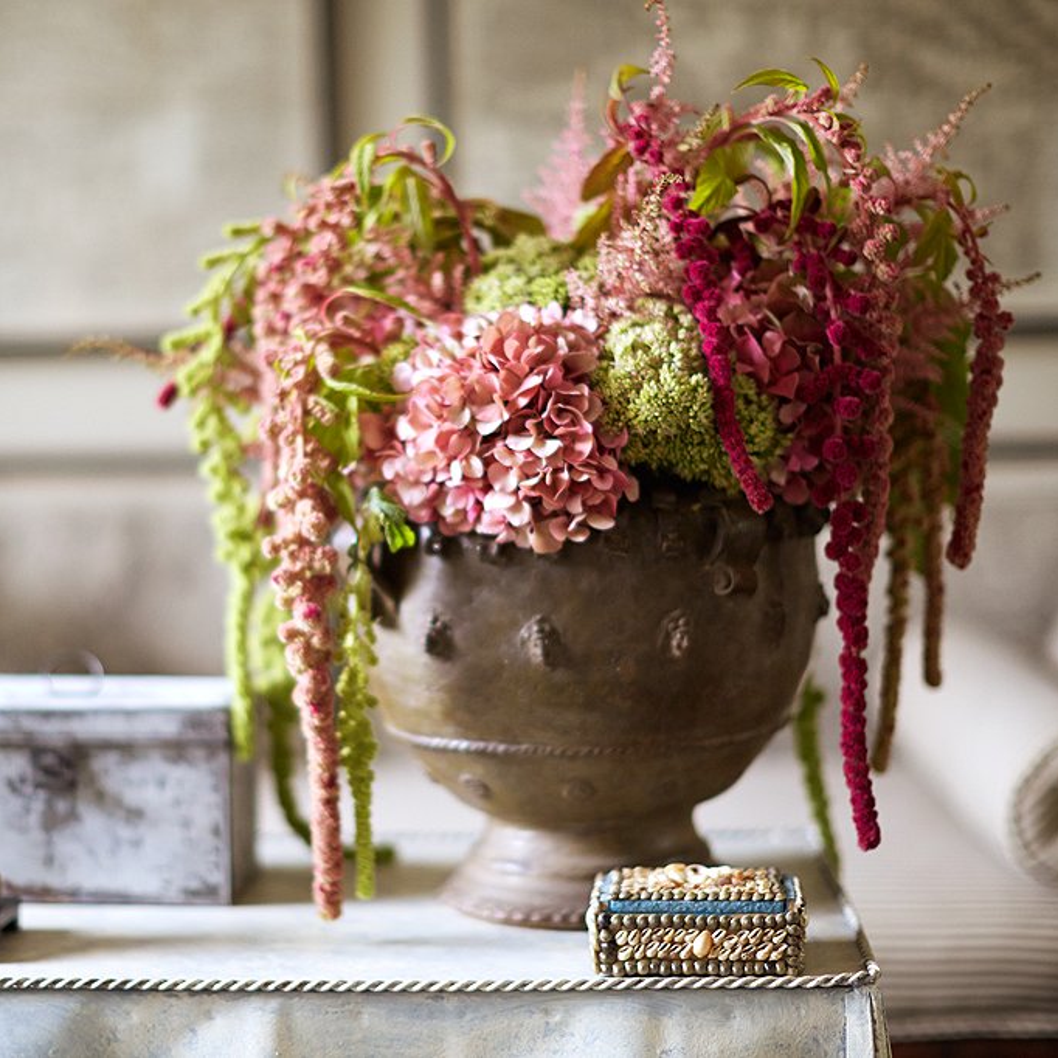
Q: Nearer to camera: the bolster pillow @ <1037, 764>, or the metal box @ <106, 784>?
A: The metal box.
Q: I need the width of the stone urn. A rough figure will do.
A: 0.3 meters.
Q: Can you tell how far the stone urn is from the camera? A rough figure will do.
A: 1.6 meters.
